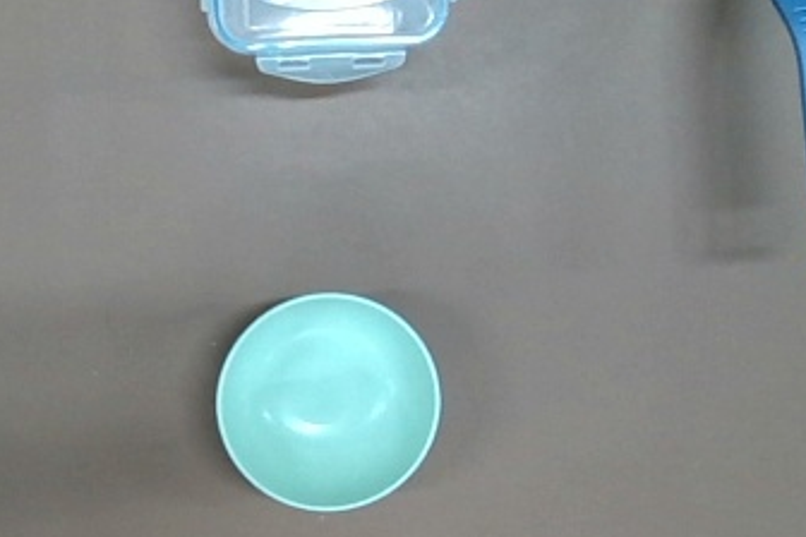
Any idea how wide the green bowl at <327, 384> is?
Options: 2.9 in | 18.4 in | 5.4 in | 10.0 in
5.4 in

